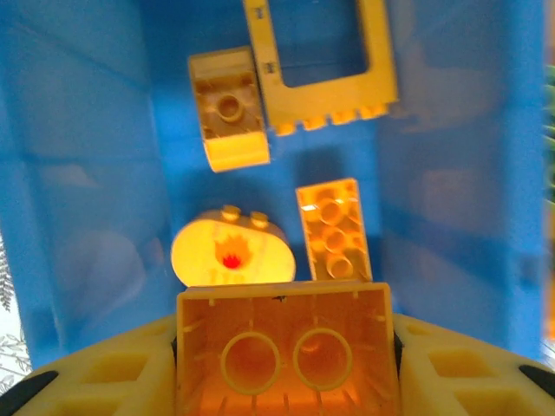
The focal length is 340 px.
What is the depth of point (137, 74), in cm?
17.0
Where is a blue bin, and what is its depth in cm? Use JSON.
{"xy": [105, 171], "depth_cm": 12.9}
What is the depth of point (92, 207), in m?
0.117
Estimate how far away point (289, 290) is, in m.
0.073
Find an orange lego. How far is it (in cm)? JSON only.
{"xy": [330, 204], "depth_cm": 18.1}
